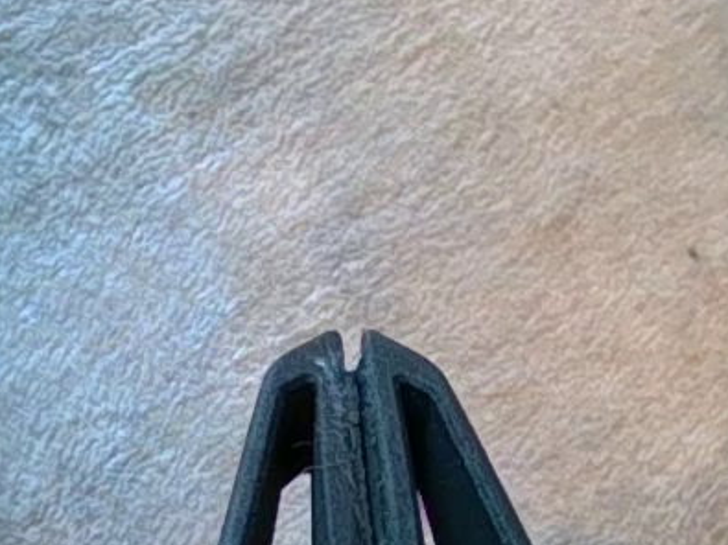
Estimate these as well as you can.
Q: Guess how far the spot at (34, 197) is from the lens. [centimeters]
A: 65.2 cm
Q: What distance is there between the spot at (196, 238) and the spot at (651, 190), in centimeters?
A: 25.2 cm
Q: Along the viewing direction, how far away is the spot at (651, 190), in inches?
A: 27.3 in
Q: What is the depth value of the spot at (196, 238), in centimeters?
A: 65.8 cm
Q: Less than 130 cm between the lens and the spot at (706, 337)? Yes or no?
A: yes
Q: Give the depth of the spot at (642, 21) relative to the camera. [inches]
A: 27.9 in
